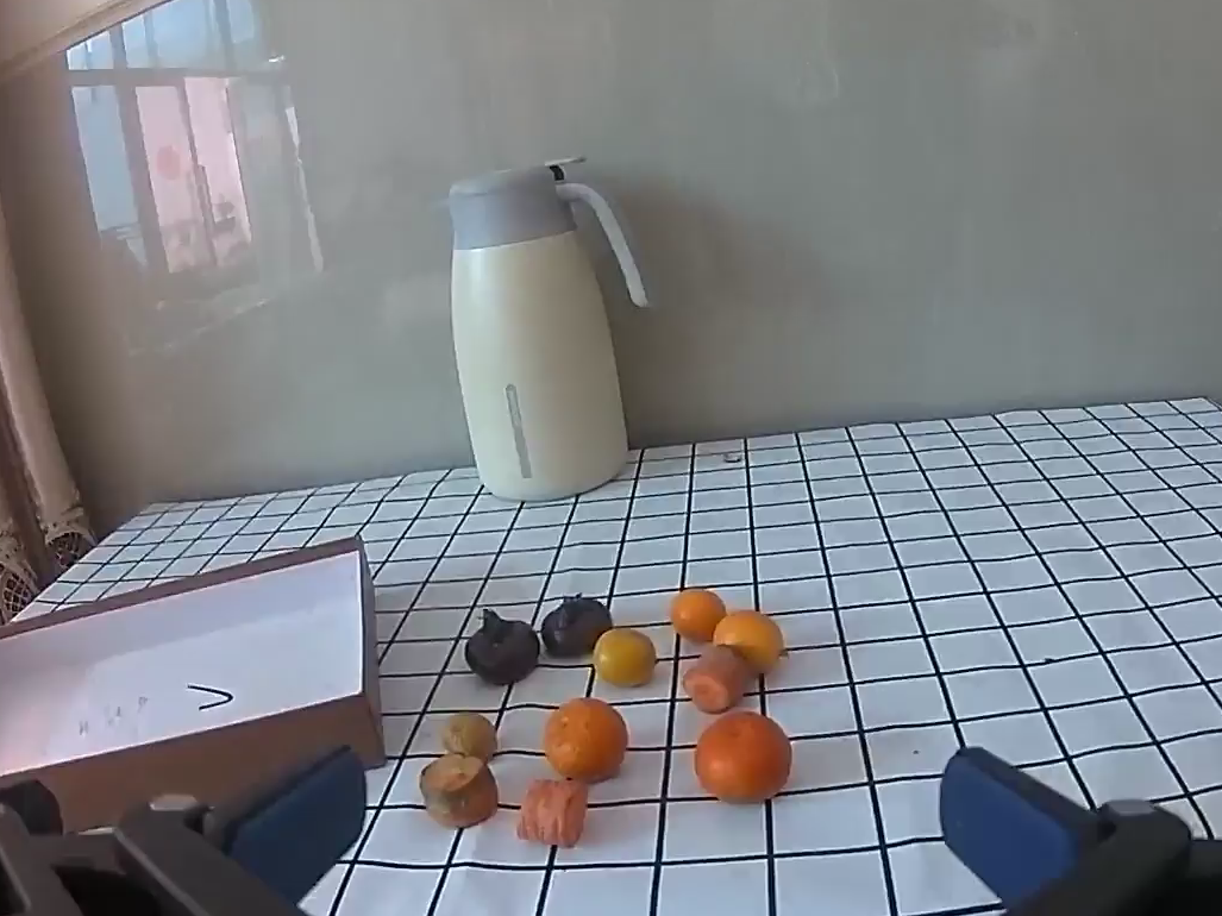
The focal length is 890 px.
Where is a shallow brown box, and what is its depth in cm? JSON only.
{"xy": [205, 683], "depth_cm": 51.8}
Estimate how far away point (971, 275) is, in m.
0.739
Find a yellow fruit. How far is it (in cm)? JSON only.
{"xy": [621, 657], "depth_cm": 46.6}
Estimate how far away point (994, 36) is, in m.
0.645
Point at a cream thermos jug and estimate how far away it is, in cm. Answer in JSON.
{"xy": [536, 361], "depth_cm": 67.8}
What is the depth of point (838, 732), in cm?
41.8
